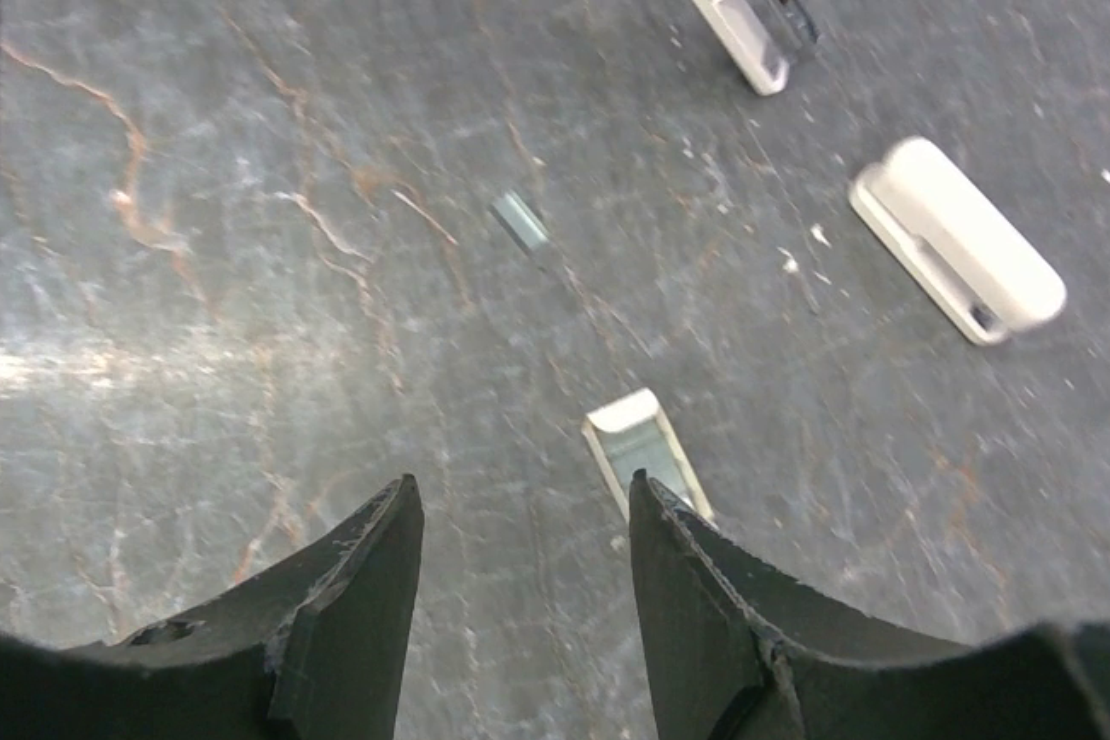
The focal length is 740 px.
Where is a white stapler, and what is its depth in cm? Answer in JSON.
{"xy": [935, 219], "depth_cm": 33.3}
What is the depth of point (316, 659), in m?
0.077
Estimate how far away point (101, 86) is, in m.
0.287
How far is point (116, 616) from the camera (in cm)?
24.9
